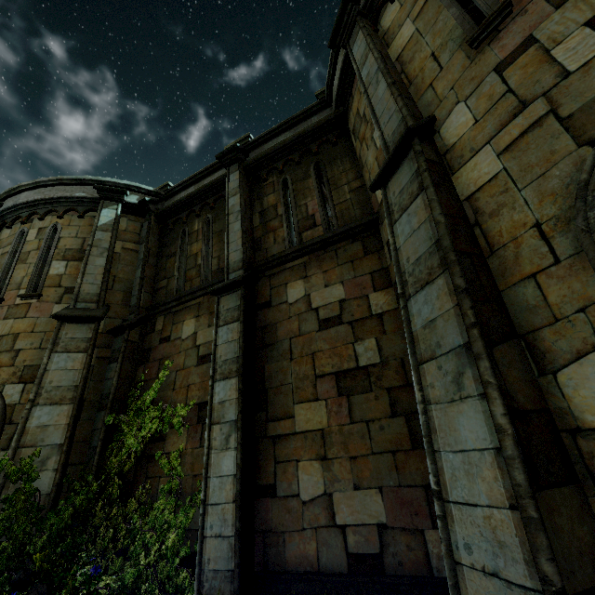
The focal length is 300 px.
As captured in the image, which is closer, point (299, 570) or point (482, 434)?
point (482, 434)

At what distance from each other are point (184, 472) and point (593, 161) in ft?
23.5

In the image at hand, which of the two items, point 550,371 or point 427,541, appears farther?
point 427,541

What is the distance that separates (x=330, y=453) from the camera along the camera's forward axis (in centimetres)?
460

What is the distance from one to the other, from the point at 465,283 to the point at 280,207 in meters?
5.86

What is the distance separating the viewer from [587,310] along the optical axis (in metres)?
2.41

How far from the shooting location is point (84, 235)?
902 centimetres

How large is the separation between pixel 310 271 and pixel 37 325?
7063 millimetres

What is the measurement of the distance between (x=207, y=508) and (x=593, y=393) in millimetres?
5024

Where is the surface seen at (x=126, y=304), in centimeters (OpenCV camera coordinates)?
(-487, 20, 849)

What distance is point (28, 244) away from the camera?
877cm

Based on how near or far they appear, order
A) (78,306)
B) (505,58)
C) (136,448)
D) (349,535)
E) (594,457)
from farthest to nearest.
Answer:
1. (78,306)
2. (136,448)
3. (349,535)
4. (505,58)
5. (594,457)

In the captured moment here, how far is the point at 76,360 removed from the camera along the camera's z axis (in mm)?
6801

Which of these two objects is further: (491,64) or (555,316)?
(491,64)

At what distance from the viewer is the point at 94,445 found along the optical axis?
21.1 ft

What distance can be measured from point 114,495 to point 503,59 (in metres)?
9.35

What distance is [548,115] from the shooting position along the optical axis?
117 inches

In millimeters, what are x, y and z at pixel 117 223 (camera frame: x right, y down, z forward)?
(-5551, -2281, 9180)

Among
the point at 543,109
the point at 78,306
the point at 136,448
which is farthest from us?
the point at 78,306

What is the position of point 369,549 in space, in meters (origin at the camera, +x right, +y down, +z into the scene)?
(0.93, 3.26, 3.85)

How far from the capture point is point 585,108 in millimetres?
2727

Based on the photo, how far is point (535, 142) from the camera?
3.03 meters

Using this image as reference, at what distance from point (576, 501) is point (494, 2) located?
216 inches
